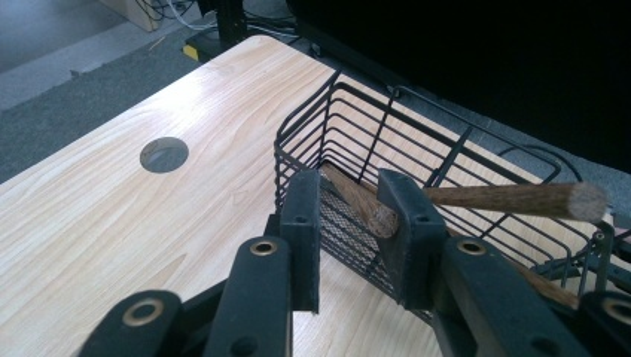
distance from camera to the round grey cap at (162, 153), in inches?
13.7
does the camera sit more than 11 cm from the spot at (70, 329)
Yes
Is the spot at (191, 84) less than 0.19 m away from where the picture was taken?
No
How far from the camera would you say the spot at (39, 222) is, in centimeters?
29.0
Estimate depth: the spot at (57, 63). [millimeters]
1270
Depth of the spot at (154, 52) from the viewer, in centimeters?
136.8
